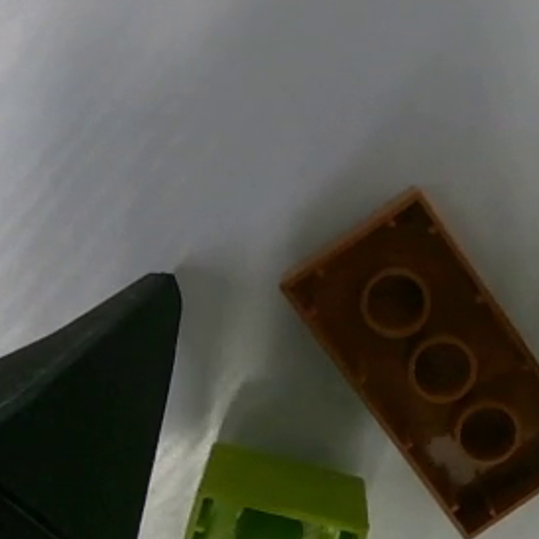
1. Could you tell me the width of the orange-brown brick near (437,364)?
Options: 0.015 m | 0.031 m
0.031 m
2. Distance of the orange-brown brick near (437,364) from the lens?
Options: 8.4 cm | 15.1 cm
15.1 cm
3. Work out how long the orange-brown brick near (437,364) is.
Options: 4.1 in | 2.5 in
2.5 in
